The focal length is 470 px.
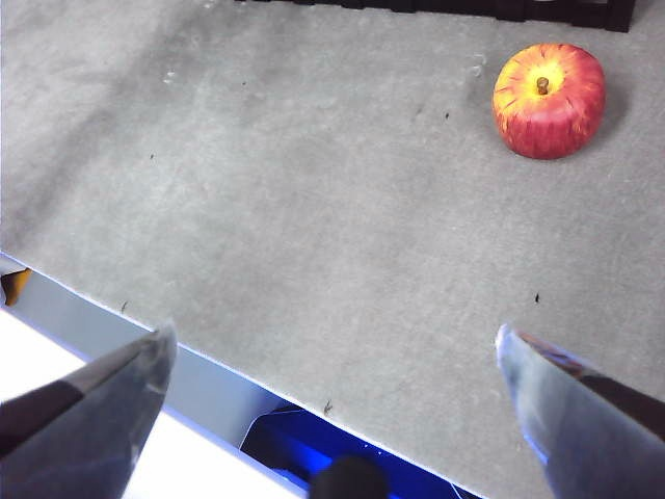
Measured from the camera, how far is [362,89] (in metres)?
0.422

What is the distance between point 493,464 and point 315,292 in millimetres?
169

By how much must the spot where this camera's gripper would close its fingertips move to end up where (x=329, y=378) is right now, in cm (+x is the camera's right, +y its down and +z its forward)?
(-0.8, 6.9, 20.6)

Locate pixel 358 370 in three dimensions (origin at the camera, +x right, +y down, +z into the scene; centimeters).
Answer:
(1.3, 8.8, 33.5)

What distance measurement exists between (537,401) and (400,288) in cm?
23.3

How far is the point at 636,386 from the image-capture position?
0.905 ft

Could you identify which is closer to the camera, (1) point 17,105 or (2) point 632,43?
(2) point 632,43

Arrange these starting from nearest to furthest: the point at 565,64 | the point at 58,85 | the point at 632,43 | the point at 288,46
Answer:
the point at 565,64
the point at 632,43
the point at 288,46
the point at 58,85

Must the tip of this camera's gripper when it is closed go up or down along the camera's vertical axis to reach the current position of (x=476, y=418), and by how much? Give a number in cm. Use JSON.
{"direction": "down", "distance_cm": 8.2}

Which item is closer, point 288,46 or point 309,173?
point 309,173

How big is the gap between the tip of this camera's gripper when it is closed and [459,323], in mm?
208

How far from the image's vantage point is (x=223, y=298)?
0.393 meters

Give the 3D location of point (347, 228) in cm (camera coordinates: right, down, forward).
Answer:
(0.5, -1.6, 37.8)

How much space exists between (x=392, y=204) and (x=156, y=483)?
0.931 feet

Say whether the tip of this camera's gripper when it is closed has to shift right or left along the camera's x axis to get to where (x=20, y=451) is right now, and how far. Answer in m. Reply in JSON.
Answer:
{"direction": "left", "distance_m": 0.050}

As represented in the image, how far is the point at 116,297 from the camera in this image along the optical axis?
0.432 meters

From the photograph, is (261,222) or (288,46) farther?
(288,46)

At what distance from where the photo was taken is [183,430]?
37.3 centimetres

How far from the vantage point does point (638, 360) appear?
0.918 ft

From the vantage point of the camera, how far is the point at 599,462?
9.3 cm

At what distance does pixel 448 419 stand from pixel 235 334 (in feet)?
0.579

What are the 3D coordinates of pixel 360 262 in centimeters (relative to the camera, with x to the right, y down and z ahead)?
(1.5, 1.1, 36.4)

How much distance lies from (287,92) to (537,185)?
0.811ft

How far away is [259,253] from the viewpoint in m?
0.397

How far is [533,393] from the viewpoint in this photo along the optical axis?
11.4cm

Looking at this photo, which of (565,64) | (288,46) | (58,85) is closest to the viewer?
(565,64)

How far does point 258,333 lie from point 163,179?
198 millimetres
